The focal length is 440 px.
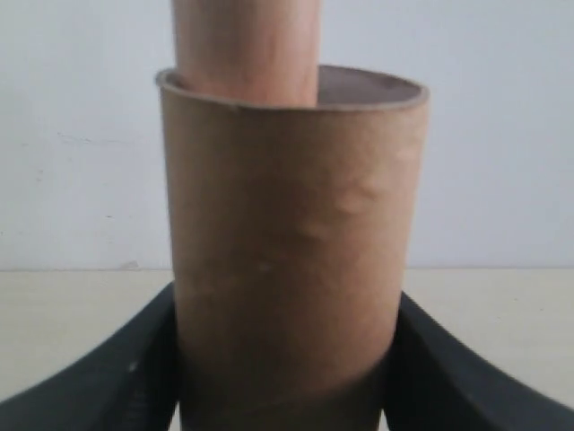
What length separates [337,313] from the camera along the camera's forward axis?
0.267ft

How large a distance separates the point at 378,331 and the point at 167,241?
41.5 cm

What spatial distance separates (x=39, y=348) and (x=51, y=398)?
1.243 feet

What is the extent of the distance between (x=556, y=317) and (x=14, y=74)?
544mm

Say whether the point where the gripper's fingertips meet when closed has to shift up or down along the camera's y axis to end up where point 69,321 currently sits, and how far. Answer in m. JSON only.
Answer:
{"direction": "down", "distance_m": 0.084}

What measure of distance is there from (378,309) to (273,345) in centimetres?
2.4

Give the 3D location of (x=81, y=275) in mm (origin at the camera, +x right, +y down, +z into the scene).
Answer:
(-222, 85, 484)

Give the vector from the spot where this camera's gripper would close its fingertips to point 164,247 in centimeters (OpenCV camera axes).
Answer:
(-13.1, 2.3, 36.1)

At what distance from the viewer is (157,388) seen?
0.088 m

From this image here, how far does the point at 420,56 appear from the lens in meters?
0.393

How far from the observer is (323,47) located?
0.392 m

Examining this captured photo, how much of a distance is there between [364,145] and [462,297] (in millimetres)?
423

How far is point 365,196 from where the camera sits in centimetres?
7.6

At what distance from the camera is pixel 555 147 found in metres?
0.431

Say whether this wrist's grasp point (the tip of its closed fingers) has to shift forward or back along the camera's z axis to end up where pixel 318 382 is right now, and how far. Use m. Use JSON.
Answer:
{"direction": "back", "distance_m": 0.036}

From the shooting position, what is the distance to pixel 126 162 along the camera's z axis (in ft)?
1.432

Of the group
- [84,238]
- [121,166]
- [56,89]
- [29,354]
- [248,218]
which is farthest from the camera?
[84,238]

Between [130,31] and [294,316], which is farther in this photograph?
[130,31]

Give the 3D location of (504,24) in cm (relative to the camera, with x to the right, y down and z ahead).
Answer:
(18.7, -14.7, 38.1)

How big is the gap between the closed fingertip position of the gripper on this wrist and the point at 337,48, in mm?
319

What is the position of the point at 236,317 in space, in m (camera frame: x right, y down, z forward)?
(-0.009, 0.022, 0.080)

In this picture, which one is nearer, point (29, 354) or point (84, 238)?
point (29, 354)

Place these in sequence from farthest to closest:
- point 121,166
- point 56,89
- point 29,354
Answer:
point 121,166 → point 56,89 → point 29,354

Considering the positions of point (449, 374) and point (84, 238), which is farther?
point (84, 238)

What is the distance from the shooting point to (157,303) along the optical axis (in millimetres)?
101

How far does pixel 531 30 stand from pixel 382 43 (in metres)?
0.127

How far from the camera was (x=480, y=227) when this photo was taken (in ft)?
1.553
